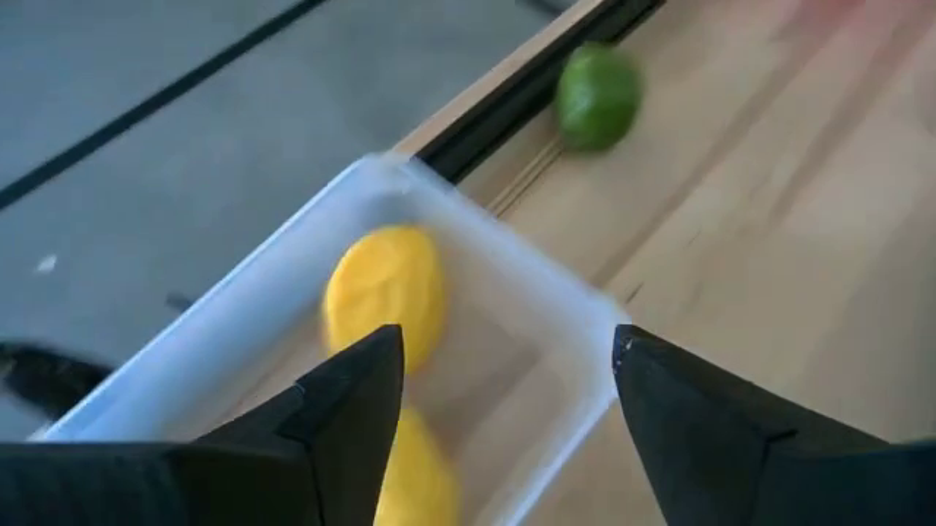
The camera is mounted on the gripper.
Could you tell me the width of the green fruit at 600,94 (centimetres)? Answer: About 4.3 cm
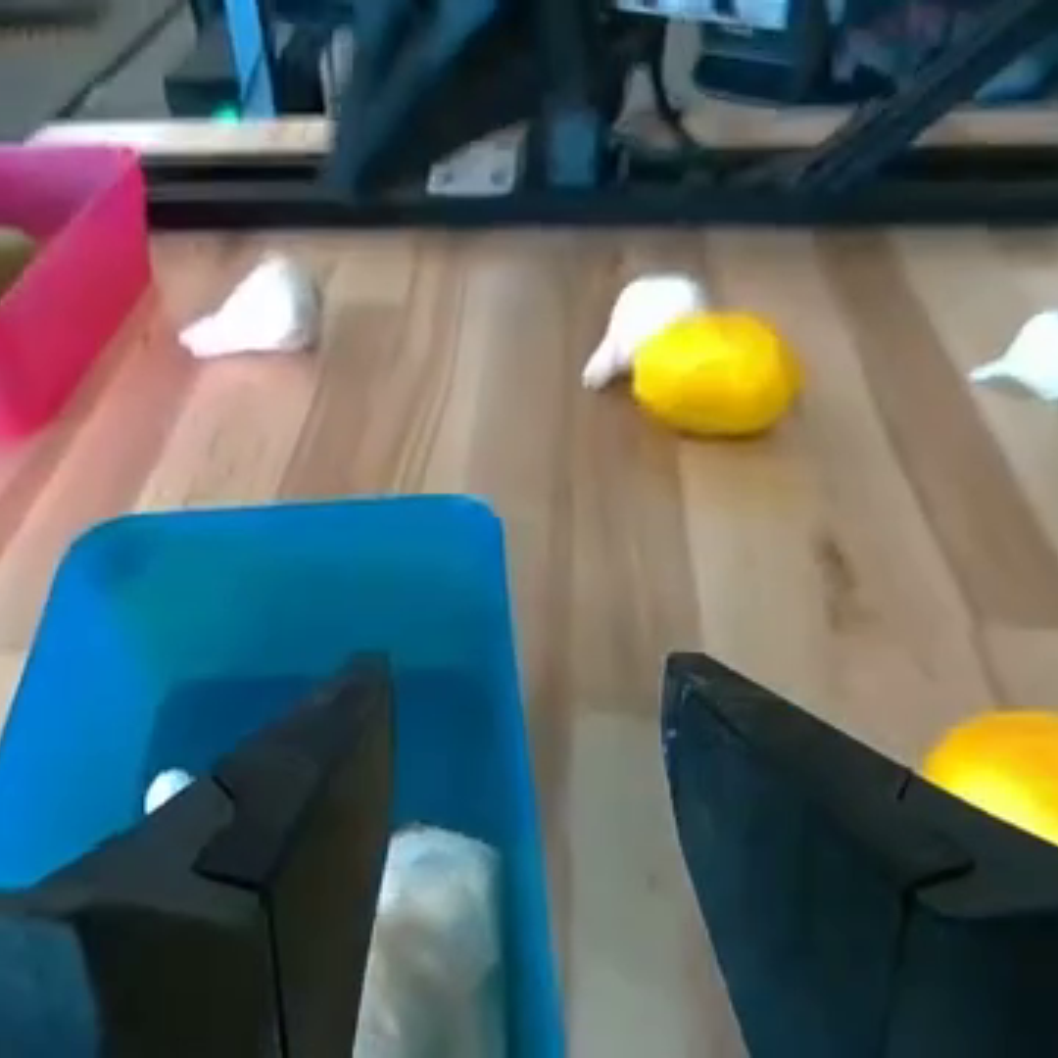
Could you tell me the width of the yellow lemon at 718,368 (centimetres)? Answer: About 6.7 cm
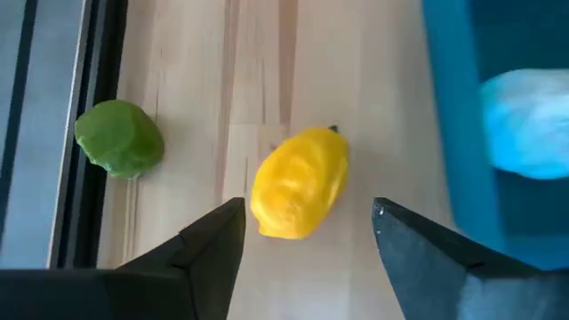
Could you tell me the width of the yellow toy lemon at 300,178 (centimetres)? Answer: About 4.2 cm
